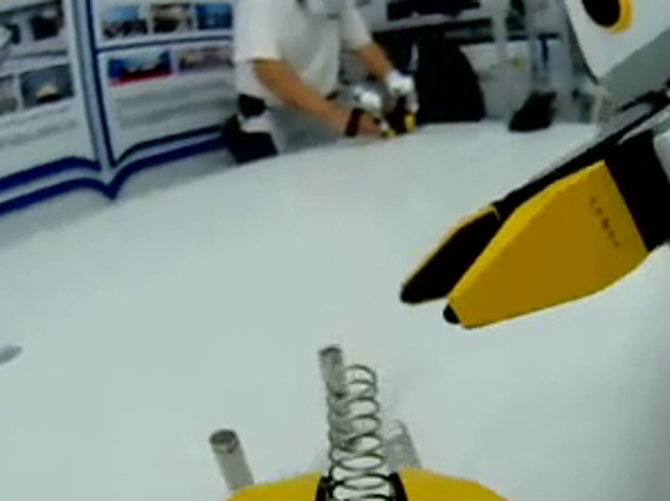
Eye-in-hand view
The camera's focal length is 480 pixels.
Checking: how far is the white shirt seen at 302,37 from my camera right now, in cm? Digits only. 141.0
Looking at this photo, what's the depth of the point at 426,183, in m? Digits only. 0.810
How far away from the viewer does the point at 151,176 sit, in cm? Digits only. 229.5
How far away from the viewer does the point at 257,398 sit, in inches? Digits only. 11.5
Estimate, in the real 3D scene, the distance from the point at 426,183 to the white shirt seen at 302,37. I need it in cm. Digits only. 86.4
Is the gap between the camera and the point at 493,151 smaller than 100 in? Yes
